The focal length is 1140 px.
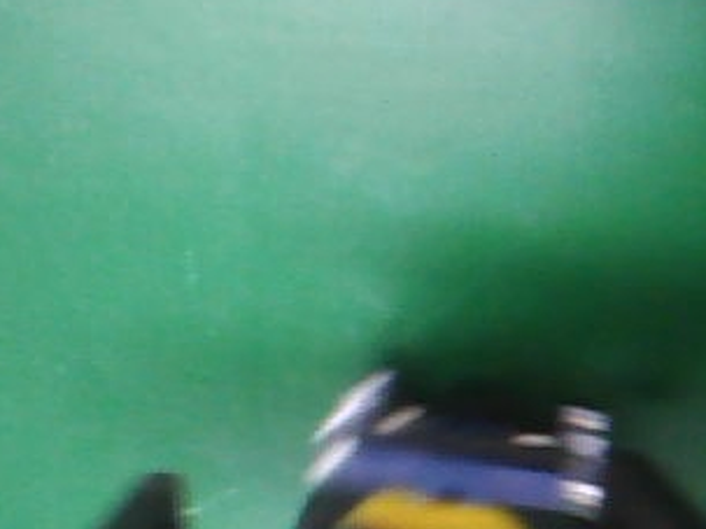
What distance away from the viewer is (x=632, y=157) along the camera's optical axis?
0.122 metres

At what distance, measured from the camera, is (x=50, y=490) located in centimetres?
16.4

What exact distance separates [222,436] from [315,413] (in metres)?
0.014

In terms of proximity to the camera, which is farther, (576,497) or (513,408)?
(513,408)

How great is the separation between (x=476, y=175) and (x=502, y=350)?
2.2cm

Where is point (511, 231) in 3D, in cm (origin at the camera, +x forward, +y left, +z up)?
(12.9, -1.8, 0.4)

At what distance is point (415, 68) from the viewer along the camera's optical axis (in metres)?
0.126

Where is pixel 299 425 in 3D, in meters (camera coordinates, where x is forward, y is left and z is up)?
(0.147, 0.007, -0.021)

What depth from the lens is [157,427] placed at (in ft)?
0.505

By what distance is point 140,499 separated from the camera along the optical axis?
106mm

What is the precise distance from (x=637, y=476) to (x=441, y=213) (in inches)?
1.51

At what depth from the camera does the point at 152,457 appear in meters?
0.156

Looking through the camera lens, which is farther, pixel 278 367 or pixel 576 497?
pixel 278 367

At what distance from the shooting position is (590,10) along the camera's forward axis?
118 millimetres

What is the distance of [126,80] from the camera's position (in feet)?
0.450

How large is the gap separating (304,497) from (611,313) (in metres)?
0.049

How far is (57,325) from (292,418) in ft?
0.111

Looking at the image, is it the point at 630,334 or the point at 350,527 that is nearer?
the point at 350,527

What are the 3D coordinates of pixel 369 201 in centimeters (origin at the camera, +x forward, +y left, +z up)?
(13.3, -0.2, 0.7)

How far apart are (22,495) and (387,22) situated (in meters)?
0.088

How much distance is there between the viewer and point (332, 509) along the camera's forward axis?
0.110 metres
